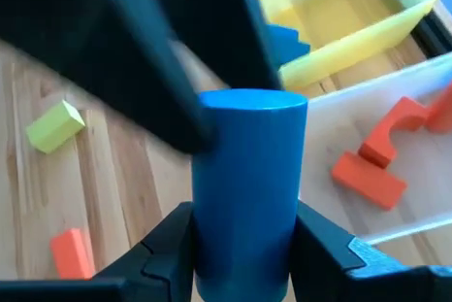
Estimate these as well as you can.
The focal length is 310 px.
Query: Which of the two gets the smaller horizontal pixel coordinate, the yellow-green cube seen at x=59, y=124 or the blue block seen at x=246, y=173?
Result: The yellow-green cube
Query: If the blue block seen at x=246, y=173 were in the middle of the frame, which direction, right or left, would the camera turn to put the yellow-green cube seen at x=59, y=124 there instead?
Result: Left
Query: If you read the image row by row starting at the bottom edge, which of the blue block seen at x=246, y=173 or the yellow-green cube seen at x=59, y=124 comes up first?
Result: The blue block
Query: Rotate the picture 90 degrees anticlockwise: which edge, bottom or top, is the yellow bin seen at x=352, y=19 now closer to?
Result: Top
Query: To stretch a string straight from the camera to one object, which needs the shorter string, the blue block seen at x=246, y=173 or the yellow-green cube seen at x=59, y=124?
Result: The blue block
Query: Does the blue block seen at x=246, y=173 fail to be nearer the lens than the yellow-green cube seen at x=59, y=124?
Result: No
